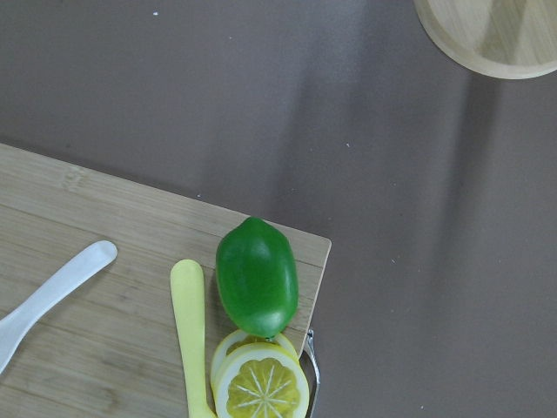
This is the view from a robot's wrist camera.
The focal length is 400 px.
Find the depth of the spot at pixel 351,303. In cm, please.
28.9
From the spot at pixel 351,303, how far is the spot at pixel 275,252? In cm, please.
8.7
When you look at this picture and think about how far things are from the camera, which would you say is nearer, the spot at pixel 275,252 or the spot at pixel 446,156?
spot at pixel 275,252
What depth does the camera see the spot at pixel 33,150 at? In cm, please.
30.2
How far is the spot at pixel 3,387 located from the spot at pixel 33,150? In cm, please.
16.7
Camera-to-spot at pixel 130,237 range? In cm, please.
27.7
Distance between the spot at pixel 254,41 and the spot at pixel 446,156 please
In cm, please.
17.2
